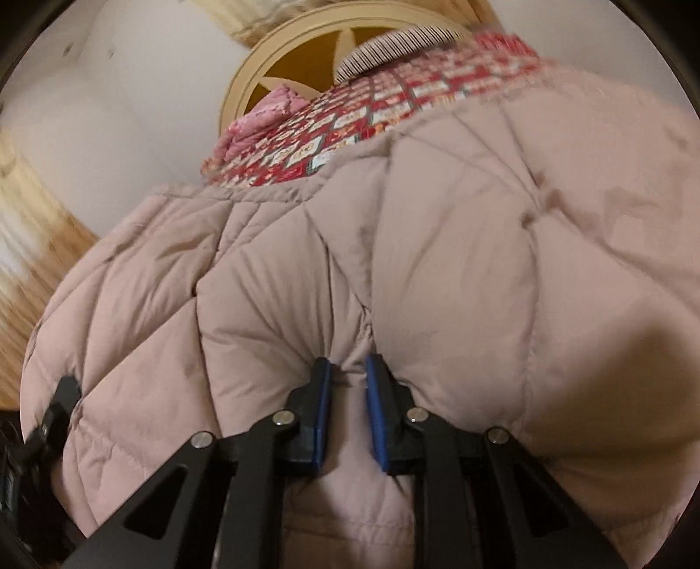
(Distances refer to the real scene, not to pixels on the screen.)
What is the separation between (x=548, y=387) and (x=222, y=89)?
1.987 metres

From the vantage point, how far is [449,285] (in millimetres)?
98

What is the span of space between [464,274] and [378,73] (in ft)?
4.132

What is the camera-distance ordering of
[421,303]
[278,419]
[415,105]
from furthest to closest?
[415,105] → [421,303] → [278,419]

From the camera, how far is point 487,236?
98mm

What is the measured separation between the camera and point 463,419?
8.3cm

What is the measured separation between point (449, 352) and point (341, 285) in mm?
64

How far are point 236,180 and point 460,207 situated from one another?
75.0 cm

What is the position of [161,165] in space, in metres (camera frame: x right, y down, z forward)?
(-1.394, -1.031, 1.552)

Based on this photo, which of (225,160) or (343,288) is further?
(225,160)

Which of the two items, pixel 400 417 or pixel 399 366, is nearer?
pixel 400 417

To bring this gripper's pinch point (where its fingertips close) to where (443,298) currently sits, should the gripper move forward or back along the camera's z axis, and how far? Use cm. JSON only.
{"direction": "back", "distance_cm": 3.1}

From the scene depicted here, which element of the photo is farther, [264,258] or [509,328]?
[264,258]

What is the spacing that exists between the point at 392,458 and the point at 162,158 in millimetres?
2359

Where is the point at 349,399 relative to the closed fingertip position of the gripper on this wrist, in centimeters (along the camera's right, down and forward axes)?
(0.2, 0.5, -2.5)

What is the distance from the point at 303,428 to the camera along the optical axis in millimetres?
77

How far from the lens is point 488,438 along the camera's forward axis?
6.5cm

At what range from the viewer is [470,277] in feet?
0.309

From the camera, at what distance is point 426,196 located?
124 mm

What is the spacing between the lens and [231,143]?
1.152 metres

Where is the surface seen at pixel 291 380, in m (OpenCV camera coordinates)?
(-0.022, 0.036, 0.114)

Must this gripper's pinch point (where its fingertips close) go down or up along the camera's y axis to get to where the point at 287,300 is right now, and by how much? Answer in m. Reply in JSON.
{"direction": "up", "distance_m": 0.035}

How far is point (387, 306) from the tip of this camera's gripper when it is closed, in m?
0.040

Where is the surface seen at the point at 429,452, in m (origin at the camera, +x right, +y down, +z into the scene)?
(0.024, 0.042, 0.062)

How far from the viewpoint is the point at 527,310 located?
79 mm

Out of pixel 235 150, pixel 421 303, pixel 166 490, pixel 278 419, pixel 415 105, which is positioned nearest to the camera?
pixel 166 490

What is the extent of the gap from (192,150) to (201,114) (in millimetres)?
300
